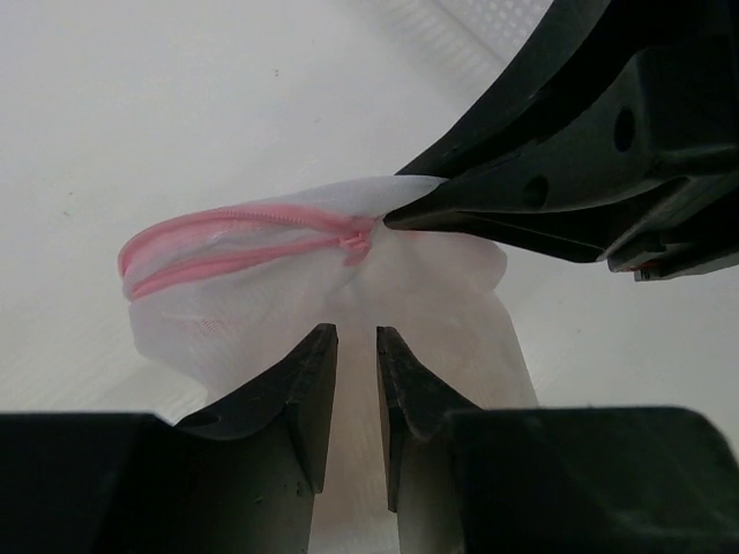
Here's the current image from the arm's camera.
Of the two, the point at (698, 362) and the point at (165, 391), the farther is the point at (698, 362).
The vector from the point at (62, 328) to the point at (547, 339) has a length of 12.9in.
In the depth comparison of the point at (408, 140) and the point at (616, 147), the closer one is the point at (616, 147).
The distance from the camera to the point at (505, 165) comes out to 4.6in.
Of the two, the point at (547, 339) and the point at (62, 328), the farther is the point at (547, 339).
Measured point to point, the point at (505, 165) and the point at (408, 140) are 10.0in apart.
